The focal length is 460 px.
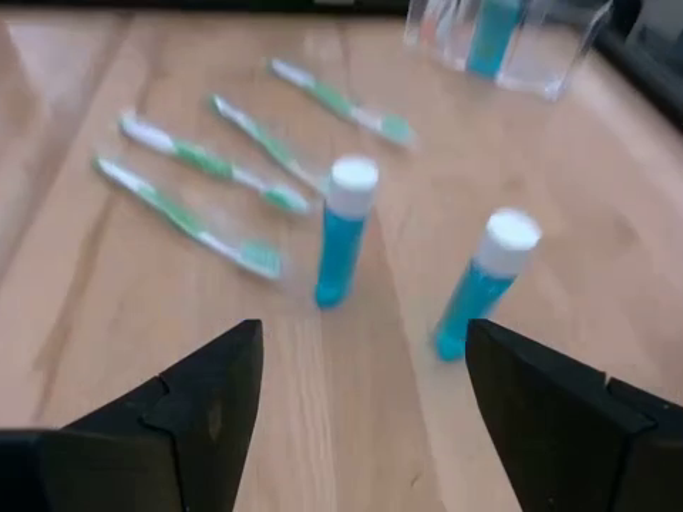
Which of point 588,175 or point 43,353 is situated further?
point 588,175

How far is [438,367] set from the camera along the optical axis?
0.817ft

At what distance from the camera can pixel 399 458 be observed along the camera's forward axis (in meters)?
0.215

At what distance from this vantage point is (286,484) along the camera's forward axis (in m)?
0.202

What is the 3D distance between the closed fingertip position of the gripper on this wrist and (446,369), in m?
0.154

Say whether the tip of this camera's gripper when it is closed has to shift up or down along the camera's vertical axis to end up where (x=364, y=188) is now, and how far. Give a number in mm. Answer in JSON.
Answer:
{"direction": "up", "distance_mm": 49}

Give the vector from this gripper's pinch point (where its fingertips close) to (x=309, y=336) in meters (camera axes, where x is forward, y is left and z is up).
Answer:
(0.145, 0.023, -0.026)

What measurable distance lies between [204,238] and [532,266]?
0.705 ft

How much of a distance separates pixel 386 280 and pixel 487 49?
0.306m

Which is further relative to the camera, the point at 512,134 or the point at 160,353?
the point at 512,134

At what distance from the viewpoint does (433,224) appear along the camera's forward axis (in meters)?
0.324

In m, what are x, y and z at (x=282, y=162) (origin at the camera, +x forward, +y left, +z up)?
(0.349, 0.046, 0.071)

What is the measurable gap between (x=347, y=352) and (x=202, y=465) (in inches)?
7.31

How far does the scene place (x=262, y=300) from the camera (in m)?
0.267

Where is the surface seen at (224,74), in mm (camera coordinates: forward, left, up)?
(438, 114, 175)

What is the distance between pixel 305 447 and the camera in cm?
21.3

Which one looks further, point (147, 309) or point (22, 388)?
point (147, 309)

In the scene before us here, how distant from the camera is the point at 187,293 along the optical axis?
0.265 metres

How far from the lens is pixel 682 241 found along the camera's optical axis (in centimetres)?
33.8

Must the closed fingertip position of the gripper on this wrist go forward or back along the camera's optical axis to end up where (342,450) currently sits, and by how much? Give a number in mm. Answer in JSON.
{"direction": "forward", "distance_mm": 105}

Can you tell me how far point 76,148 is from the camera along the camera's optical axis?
34.4 cm

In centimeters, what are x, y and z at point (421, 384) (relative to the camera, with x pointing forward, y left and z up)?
(24.1, -4.2, -6.7)

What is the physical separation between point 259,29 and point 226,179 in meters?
0.267

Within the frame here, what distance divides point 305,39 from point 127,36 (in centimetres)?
19.0

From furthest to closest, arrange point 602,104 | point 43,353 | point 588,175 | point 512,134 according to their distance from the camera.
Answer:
point 602,104
point 512,134
point 588,175
point 43,353

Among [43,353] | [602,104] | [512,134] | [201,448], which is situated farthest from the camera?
[602,104]

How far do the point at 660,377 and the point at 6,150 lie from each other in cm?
46.2
